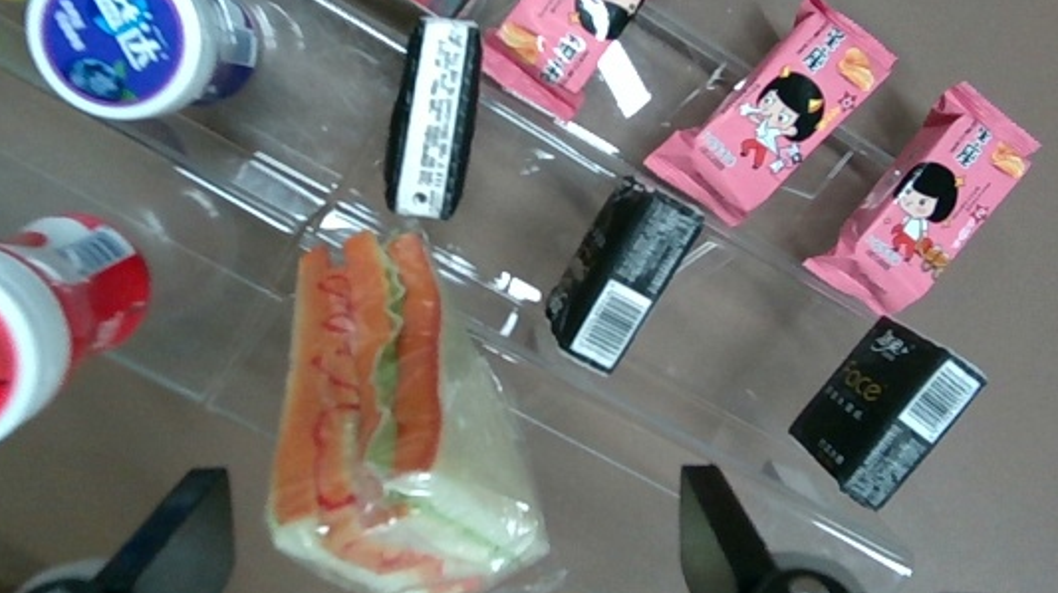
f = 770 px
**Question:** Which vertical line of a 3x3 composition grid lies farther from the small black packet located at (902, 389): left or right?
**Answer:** left

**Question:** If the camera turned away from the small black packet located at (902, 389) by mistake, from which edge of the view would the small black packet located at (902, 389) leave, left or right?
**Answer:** right

